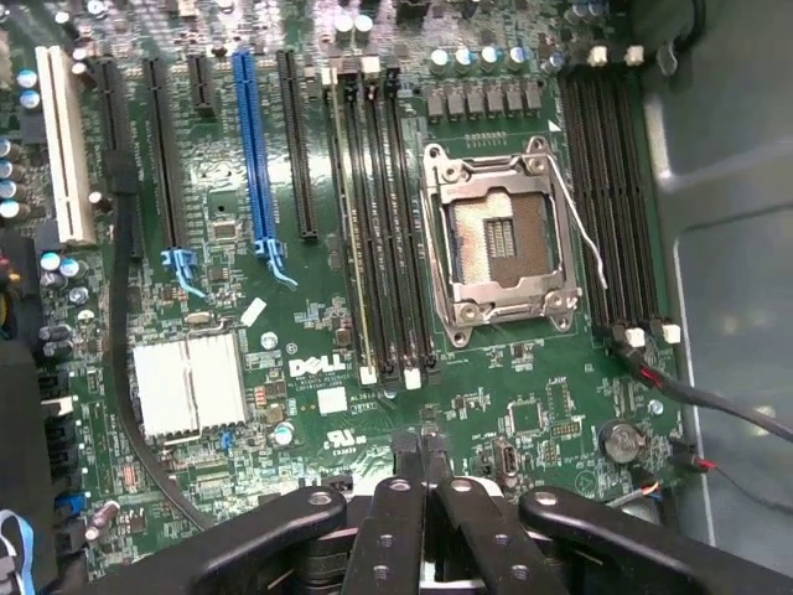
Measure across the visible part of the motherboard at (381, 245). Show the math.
Physical size ≈ 31.0 cm
Endpoints: (32, 293), (655, 209)
Size in the image = √((655 - 32)² + (293 - 209)²) = 629 px
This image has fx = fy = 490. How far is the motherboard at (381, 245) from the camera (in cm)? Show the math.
Distance from the camera = focal length · physical size / size in the image = 490 · 31.0 / 629 = 24.1 cm
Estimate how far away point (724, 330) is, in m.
0.233
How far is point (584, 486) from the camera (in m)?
0.255
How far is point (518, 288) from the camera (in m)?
0.245
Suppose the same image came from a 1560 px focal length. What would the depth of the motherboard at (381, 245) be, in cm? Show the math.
Distance from the camera = focal length · physical size / size in the image = 1560 · 31.0 / 629 = 76.9 cm
